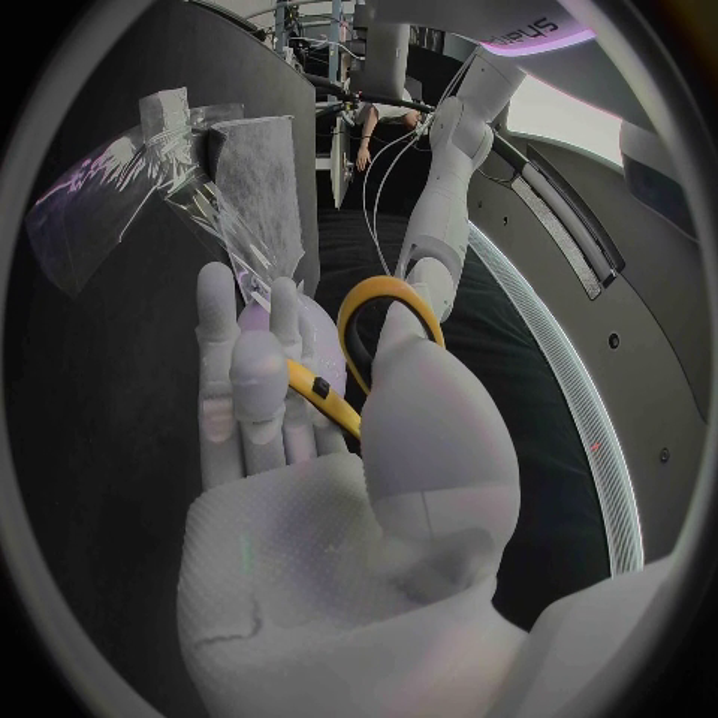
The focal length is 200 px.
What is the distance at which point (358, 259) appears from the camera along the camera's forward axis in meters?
1.579

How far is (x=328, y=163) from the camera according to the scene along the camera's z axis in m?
1.240

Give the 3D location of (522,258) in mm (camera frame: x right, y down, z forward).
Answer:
(1475, -703, 1315)

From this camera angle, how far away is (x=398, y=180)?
2.253 metres

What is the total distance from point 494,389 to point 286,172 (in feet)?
4.018

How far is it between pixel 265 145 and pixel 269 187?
0.201 feet

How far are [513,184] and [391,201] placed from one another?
2.329m

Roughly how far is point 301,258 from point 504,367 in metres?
1.265

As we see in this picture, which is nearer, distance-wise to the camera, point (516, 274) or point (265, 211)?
point (265, 211)

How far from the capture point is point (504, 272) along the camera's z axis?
5.043 feet

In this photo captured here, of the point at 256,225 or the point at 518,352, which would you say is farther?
the point at 518,352

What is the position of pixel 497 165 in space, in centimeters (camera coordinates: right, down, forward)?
(157.0, -169.8, 148.5)

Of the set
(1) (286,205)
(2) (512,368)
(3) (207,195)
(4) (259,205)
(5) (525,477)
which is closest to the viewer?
(3) (207,195)

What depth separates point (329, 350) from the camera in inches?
8.94

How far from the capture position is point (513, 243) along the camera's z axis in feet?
4.606

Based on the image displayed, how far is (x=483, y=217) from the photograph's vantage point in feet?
5.870

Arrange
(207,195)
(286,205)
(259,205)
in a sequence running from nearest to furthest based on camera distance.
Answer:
(207,195)
(259,205)
(286,205)

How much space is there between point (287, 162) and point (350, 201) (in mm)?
2441

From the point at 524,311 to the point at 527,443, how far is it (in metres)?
0.990

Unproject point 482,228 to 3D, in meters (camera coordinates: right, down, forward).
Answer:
(1.445, -1.177, 1.824)

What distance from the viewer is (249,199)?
0.771 feet

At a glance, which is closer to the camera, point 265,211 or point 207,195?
point 207,195

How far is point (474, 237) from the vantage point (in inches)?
76.77
